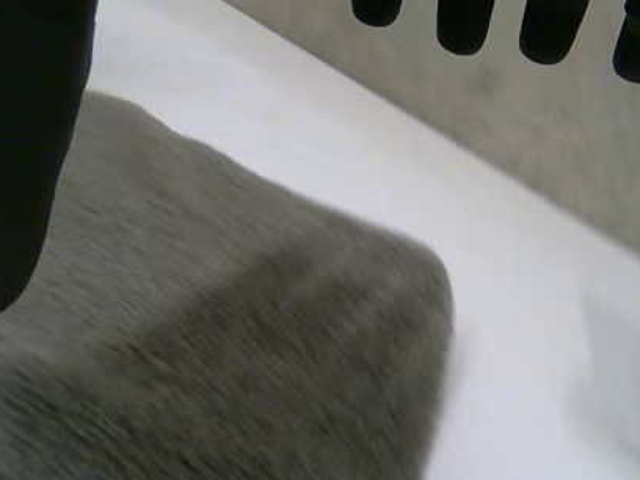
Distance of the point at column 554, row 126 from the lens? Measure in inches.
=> 24.3
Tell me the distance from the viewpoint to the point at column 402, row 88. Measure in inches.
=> 26.3
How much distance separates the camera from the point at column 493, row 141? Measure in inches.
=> 25.5
